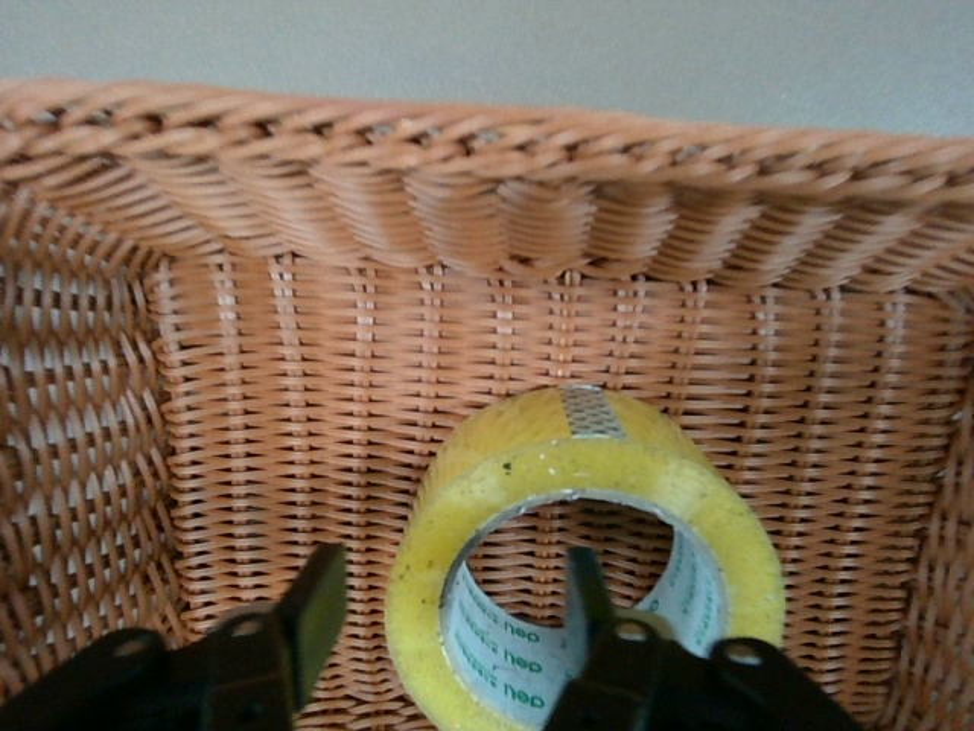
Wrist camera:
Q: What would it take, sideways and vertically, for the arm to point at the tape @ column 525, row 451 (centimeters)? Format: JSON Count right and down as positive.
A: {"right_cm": 1.9, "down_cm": -4.2}
